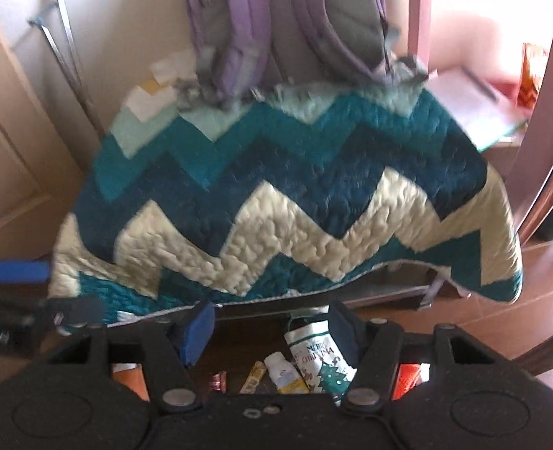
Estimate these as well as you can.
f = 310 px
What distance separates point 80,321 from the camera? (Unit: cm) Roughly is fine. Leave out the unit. 15
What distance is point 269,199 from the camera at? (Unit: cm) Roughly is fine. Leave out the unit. 35
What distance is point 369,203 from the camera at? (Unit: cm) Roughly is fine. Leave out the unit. 34
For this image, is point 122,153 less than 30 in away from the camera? yes
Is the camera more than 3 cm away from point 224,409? yes
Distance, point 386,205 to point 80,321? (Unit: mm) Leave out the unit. 313
